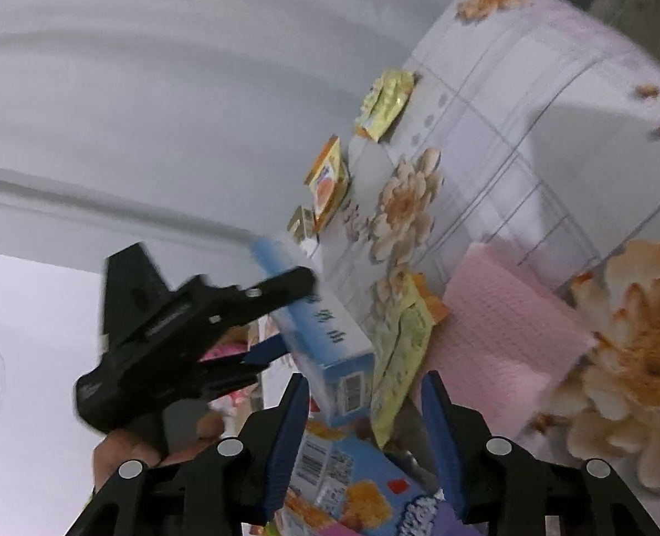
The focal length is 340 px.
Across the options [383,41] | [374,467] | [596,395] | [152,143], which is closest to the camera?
[596,395]

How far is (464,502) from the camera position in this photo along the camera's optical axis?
0.190 feet

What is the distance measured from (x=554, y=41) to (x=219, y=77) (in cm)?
90.3

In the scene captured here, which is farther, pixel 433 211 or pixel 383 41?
pixel 383 41

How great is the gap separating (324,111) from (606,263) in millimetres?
966

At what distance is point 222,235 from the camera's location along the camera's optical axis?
4.362 feet

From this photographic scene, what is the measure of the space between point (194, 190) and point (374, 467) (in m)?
1.147

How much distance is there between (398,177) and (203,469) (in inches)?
11.60

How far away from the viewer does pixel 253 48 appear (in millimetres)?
772

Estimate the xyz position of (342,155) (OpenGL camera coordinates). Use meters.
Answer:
(0.015, 0.155, -0.450)

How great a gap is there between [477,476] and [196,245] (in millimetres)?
1412

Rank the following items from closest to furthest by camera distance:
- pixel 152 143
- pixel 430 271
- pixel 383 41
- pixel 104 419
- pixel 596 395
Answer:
pixel 596 395 < pixel 104 419 < pixel 430 271 < pixel 383 41 < pixel 152 143

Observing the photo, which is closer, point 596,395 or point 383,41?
point 596,395

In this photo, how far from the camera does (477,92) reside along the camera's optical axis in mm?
225

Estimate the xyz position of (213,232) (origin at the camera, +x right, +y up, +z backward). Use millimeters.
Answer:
(-470, 149, -1315)

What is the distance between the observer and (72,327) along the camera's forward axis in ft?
4.069

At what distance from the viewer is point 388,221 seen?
1.019ft

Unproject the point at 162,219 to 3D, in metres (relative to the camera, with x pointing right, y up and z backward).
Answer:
(-0.667, 0.202, -1.227)

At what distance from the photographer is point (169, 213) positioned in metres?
1.204

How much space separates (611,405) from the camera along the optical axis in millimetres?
100

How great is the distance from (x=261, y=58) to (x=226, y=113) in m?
0.200

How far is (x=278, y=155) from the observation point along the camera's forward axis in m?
1.059

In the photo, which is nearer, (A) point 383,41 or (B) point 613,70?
(B) point 613,70
